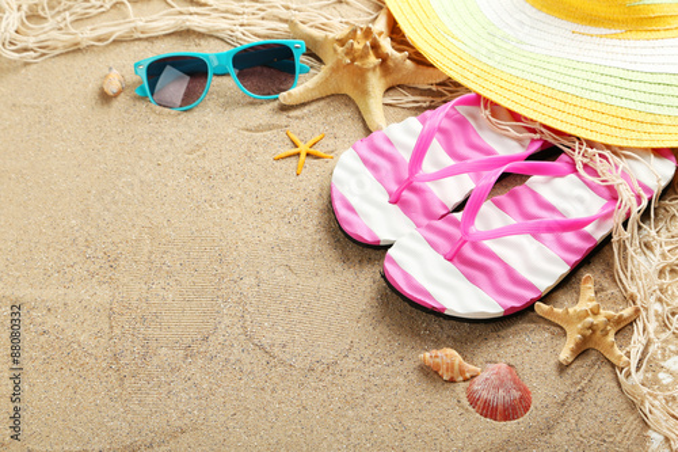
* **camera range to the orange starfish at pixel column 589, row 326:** 59.5cm
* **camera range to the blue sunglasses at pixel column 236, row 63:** 73.3cm
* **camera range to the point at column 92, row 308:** 62.6cm
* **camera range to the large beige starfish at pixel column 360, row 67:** 70.4cm
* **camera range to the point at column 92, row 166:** 69.1cm
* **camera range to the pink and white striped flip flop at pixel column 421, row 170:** 65.5cm
